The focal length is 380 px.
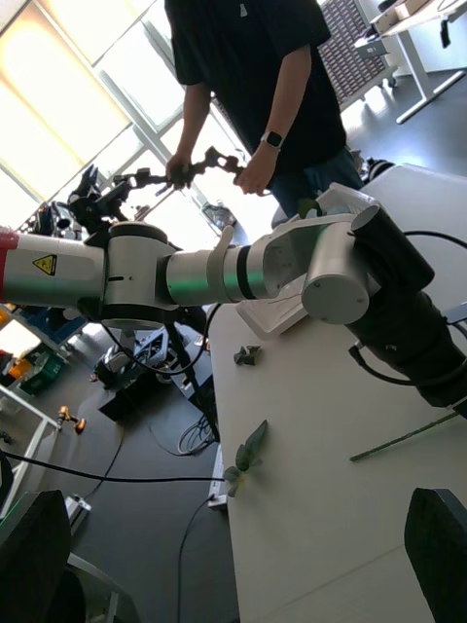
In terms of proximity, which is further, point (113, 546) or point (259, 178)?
point (113, 546)

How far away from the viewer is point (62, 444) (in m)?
3.027

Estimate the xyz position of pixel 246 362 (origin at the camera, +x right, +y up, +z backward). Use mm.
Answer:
(40, -111, -859)

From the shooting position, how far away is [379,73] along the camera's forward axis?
12.407 ft

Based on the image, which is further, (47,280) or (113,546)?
(113,546)

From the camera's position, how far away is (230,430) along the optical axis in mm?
748

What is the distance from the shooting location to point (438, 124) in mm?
2724

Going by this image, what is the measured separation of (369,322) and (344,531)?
27.6 cm

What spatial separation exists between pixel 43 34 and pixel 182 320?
406.3 cm

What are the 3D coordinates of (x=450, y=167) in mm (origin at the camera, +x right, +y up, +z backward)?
(1315, 859, -2241)

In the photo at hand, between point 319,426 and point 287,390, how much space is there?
12.0cm

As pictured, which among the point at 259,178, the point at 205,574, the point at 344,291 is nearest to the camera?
the point at 344,291

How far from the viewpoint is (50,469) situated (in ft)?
9.383

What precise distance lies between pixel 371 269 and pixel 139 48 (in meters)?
4.525

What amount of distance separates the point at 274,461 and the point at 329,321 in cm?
33.7

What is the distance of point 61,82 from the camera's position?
3.948 metres

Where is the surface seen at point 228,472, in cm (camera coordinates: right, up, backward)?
(-0.1, -27.6, -65.8)

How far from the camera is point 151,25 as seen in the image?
3754mm

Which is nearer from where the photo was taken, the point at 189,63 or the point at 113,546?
the point at 189,63

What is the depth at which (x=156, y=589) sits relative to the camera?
59.20 inches

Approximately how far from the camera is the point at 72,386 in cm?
383.9

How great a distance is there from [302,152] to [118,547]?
1.900m

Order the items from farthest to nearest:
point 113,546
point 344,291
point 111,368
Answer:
1. point 111,368
2. point 113,546
3. point 344,291
